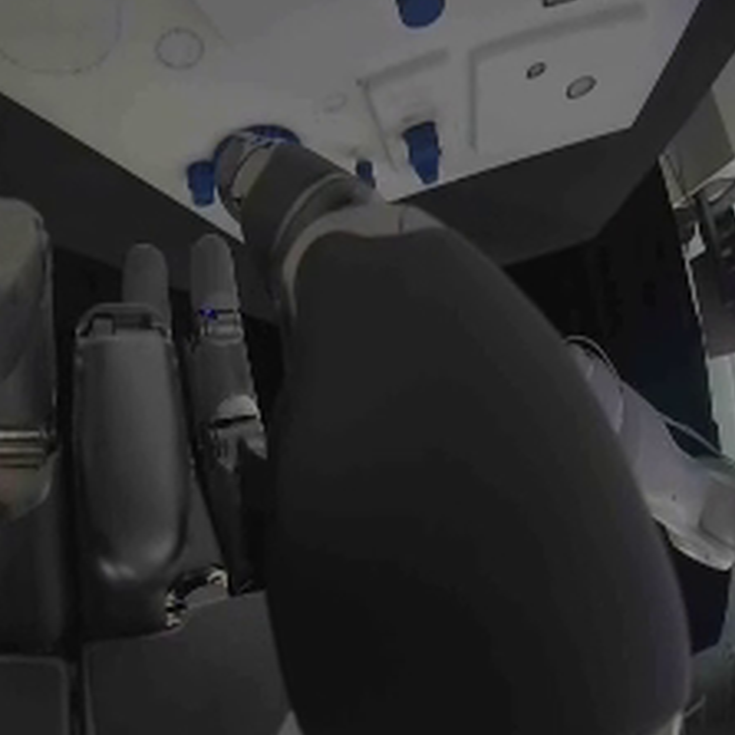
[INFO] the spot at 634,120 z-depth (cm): 34.5
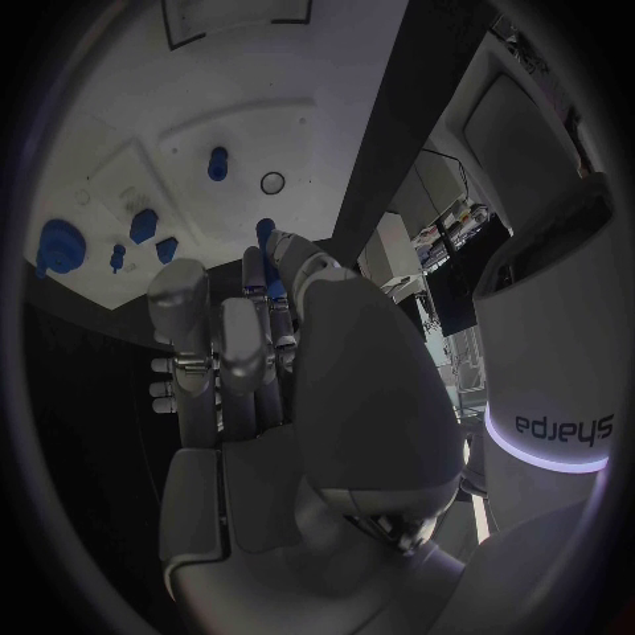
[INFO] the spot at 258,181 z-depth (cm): 13.4
